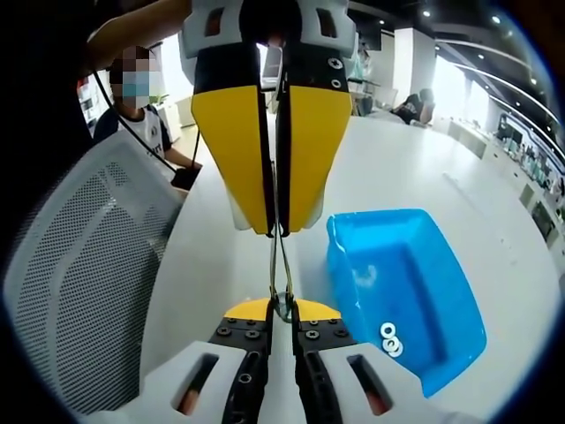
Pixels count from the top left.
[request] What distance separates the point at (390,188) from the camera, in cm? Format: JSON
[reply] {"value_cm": 28.1}
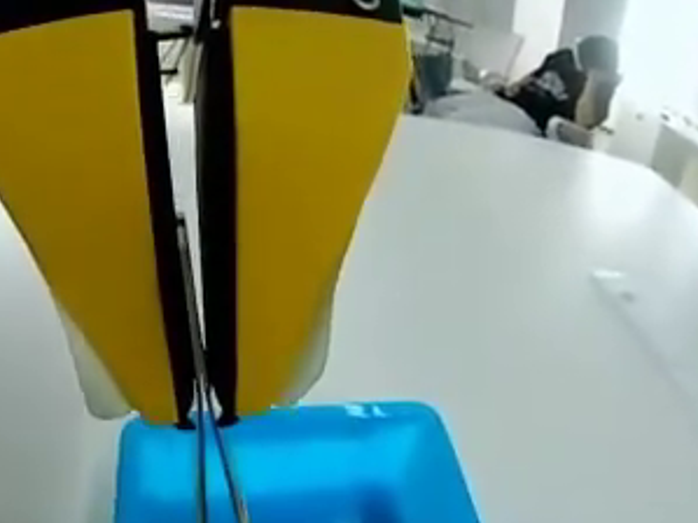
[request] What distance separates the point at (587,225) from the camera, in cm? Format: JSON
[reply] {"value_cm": 54.5}
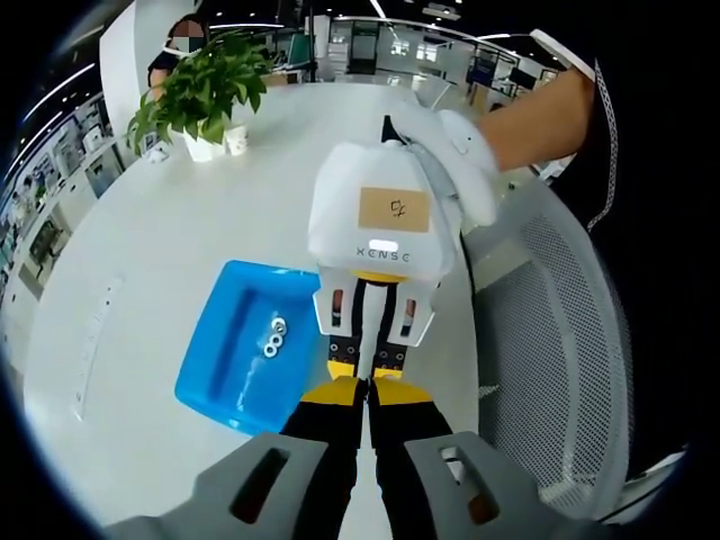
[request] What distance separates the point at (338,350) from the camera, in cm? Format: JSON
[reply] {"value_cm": 16.5}
